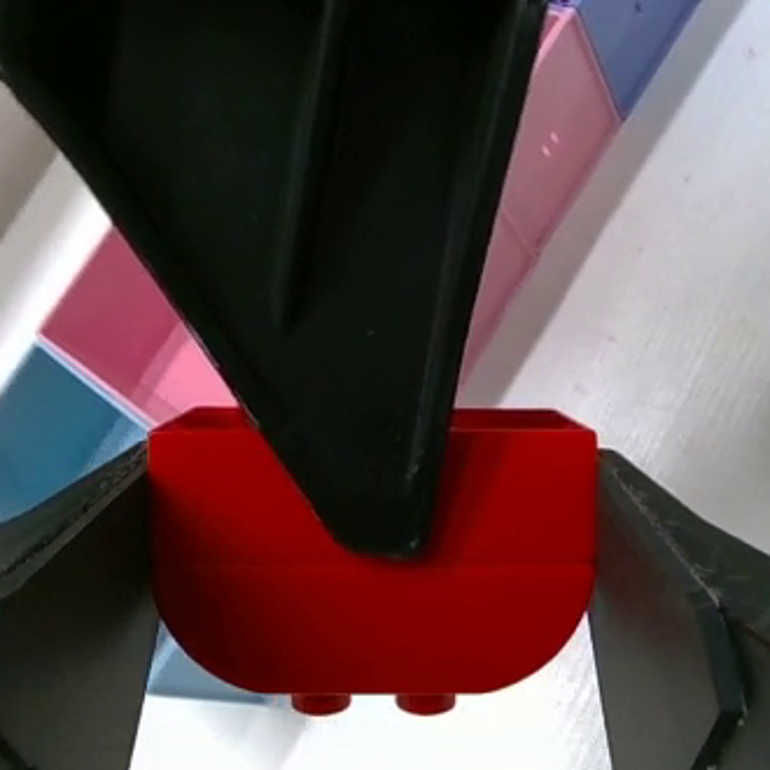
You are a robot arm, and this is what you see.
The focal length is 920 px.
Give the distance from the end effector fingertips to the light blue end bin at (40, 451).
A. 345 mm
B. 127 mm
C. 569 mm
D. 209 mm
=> A. 345 mm
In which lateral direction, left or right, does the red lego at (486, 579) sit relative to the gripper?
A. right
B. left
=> A. right
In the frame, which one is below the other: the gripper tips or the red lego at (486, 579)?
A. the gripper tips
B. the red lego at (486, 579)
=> B. the red lego at (486, 579)
